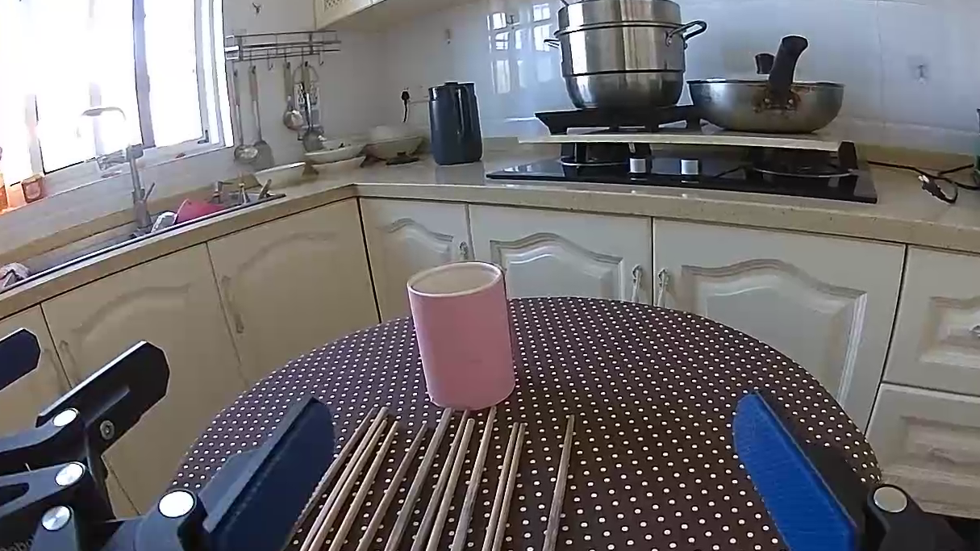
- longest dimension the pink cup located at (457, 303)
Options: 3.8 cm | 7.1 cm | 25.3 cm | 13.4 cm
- 13.4 cm
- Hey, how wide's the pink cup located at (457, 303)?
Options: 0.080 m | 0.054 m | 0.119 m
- 0.080 m
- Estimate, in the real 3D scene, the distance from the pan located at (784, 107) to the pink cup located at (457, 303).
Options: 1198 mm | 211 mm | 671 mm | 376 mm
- 671 mm
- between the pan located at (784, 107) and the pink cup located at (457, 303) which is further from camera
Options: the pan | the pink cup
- the pan
